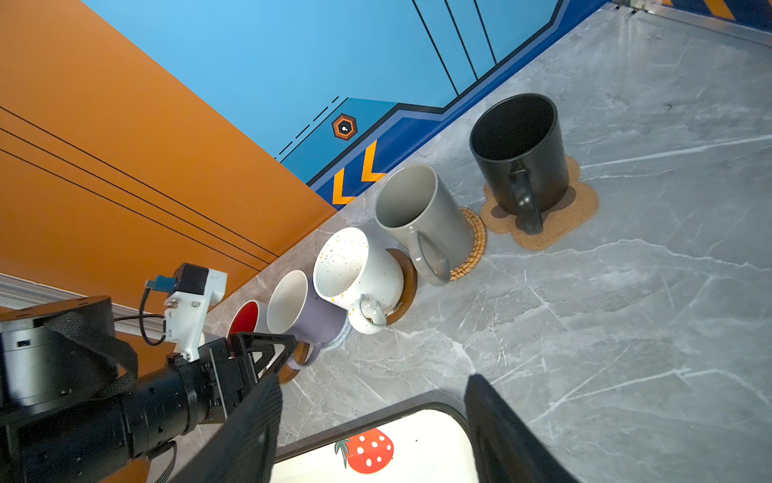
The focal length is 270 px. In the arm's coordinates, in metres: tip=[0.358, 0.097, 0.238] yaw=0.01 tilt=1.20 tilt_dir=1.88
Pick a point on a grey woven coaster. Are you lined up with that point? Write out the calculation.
Grey woven coaster: at (340, 336)
Spot straight below the gripper: (528, 422)
Offset right in the image ≈ -0.231 m
Offset up in the image ≈ 0.110 m
Image right, in the arm's axes = (cos(yaw), sin(yaw)) = (cos(0.01), sin(0.01)) = (1.000, 0.010)
Image up, in the arm's axes = (-sin(yaw), cos(yaw)) = (-0.010, 1.000)
Move = offset right × image right + offset up × image up = -0.231 × (1.000, 0.010) + 0.110 × (-0.010, 1.000) = (-0.232, 0.108) m
Goal = tip + move = (0.358, 0.097) + (-0.232, 0.108) = (0.126, 0.205) m
Length of the move = √((-0.232)² + 0.108²) = 0.256 m
Lined up (within 0.02 m)? 0.256 ≥ 0.02, so no
